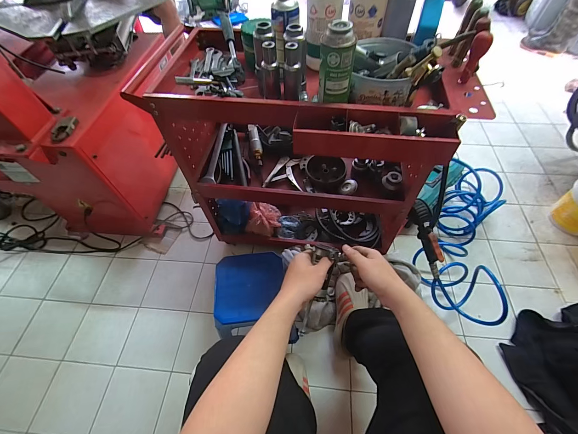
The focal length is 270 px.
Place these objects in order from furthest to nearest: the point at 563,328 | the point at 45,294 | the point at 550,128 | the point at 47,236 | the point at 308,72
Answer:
1. the point at 550,128
2. the point at 47,236
3. the point at 45,294
4. the point at 563,328
5. the point at 308,72

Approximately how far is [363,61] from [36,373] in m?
1.431

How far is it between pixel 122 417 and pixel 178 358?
22.3 cm

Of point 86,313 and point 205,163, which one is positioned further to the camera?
point 86,313

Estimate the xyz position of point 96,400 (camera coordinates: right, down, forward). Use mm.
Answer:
(-641, 609, 898)

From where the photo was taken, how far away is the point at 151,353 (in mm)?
971

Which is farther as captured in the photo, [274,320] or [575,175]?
[575,175]

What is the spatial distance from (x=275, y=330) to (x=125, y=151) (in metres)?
1.308

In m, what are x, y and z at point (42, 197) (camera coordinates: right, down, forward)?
(-1.045, -0.083, 1.145)

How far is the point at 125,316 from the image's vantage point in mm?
1045

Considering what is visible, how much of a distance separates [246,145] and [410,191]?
61.0 cm

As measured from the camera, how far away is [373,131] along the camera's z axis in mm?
545

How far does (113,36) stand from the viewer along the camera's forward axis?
3.355ft

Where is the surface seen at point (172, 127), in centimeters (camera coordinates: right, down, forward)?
(-32.2, -24.8, 75.1)

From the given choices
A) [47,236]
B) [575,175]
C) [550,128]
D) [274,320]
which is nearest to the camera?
[274,320]

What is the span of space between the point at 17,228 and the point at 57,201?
334 millimetres

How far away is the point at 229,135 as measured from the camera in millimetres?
1014

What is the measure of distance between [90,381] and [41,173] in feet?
2.506

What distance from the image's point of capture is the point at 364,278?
49.4 centimetres

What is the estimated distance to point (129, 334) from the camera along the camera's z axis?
3.300ft

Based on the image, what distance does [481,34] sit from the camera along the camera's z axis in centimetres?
55.8

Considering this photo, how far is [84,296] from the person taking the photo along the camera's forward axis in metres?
1.113
